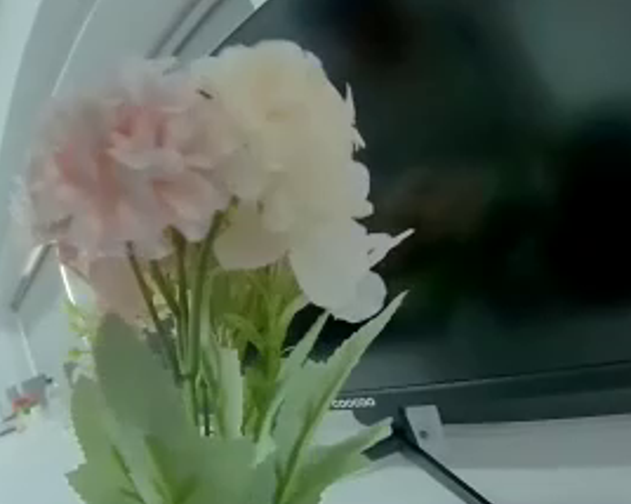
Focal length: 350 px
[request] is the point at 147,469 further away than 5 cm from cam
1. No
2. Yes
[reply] 2
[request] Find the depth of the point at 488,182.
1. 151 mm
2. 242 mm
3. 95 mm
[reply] 2
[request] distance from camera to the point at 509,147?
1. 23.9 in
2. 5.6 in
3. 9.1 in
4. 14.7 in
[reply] 3
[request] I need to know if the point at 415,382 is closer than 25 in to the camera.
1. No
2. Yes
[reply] 2
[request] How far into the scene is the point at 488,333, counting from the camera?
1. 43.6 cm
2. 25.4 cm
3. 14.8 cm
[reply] 2
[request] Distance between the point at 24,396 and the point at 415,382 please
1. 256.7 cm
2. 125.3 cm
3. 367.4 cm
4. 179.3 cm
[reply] 4
